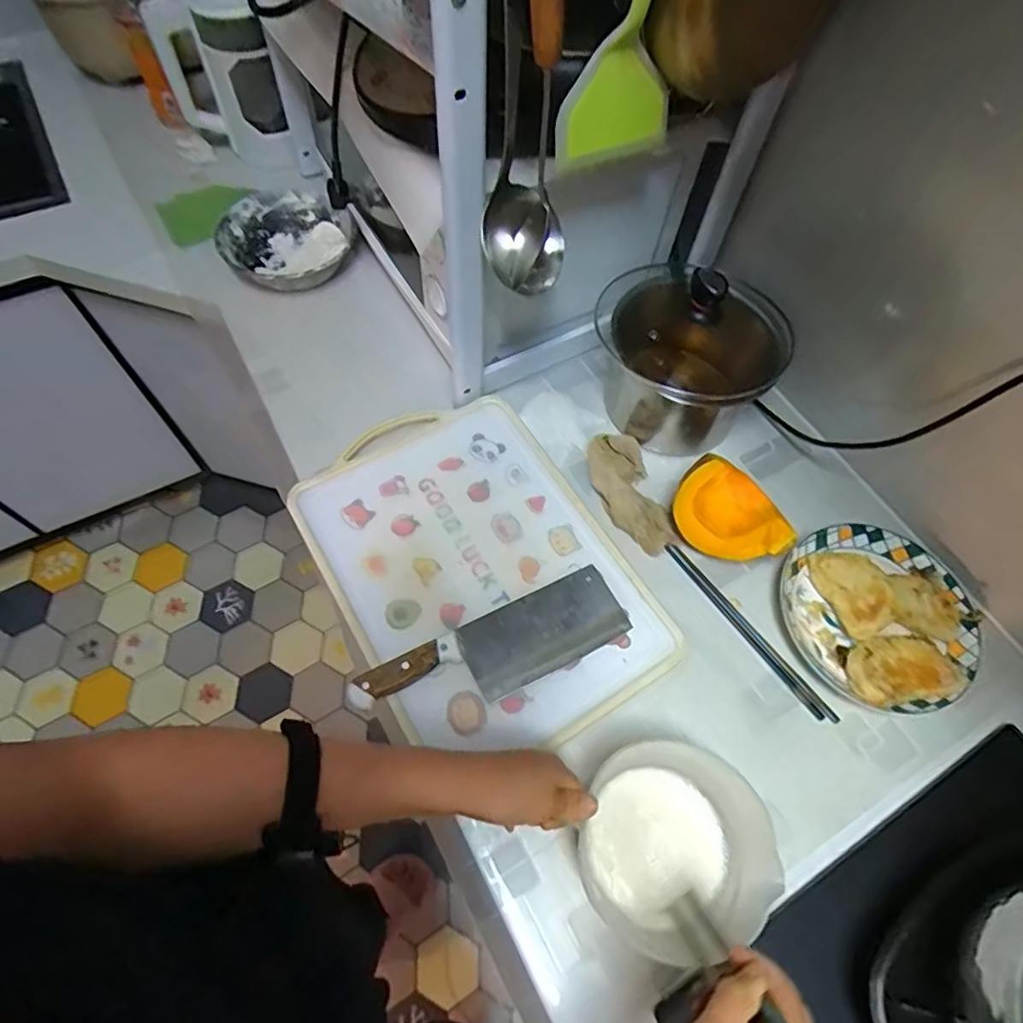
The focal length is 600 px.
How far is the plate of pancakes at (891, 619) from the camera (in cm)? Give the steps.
Edges: (780, 615), (981, 615)
True span ≈ 21.0 cm
Apparent span = 981 − 780 = 201 px
Distance from the camera = focal length × true span / apparent span = 600 × 21.0 / 201 = 62.7 cm
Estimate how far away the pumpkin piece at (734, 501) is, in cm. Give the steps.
Edges: (697, 460), (780, 555)
True span ≈ 13.7 cm
Apparent span = √((780 − 697)² + (555 − 460)²) = 126 px
Distance from the camera = focal length × true span / apparent span = 600 × 13.7 / 126 = 65.2 cm
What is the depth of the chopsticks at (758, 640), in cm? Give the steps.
Edges: (667, 547), (833, 723)
True span ≈ 25.7 cm
Apparent span = √((833 − 667)² + (723 − 547)²) = 242 px
Distance from the camera = focal length × true span / apparent span = 600 × 25.7 / 242 = 63.7 cm
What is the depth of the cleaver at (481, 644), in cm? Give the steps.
Edges: (354, 711), (609, 590)
True span ≈ 27.7 cm
Apparent span = √((609 − 354)² + (711 − 590)²) = 282 px
Distance from the camera = focal length × true span / apparent span = 600 × 27.7 / 282 = 58.9 cm
